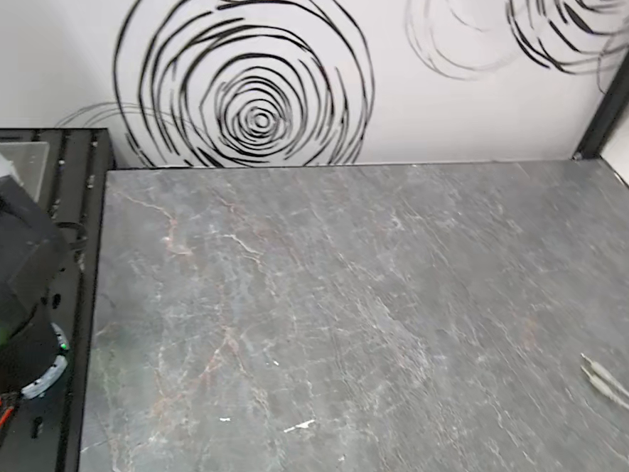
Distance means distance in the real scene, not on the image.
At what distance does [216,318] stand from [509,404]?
10.93 inches

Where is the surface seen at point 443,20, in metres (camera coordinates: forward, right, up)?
(0.618, 0.167, 0.251)

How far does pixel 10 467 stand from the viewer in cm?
33.2

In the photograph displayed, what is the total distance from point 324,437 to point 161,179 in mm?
343

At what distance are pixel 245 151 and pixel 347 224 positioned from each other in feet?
0.668

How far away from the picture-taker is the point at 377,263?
1.688 feet

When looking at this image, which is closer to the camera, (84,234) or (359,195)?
(84,234)

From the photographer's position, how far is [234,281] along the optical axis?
47.8cm

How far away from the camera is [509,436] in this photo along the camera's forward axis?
38.1 centimetres

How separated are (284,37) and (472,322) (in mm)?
379

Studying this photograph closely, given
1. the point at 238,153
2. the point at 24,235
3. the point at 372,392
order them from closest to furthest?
the point at 24,235, the point at 372,392, the point at 238,153

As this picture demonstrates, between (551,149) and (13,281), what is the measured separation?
2.502ft

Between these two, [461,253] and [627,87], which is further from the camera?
[627,87]

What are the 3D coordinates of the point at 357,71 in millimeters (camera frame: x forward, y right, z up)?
(638, 60, 195)

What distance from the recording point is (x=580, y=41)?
2.187 ft

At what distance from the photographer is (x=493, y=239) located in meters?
0.562

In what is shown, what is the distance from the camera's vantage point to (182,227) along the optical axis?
52.5 cm

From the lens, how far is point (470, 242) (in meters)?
0.555

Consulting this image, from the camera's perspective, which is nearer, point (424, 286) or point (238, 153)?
point (424, 286)

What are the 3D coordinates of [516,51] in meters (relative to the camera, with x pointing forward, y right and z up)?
(0.660, 0.281, 0.236)

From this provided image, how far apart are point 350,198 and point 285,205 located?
8.1 cm

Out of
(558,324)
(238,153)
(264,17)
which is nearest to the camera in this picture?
(558,324)

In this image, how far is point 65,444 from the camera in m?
0.352
